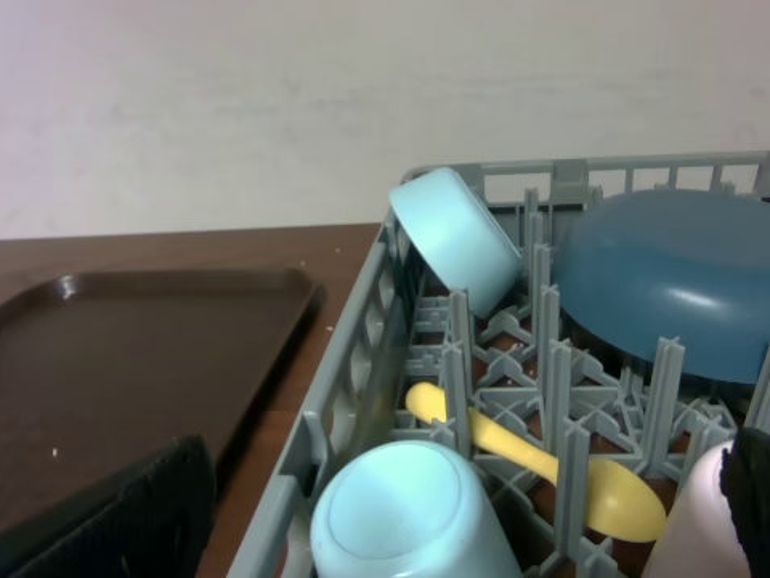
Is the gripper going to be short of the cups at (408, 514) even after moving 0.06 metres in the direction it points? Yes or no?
No.
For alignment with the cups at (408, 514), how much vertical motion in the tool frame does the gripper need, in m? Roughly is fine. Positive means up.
-0.06
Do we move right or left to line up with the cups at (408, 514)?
left
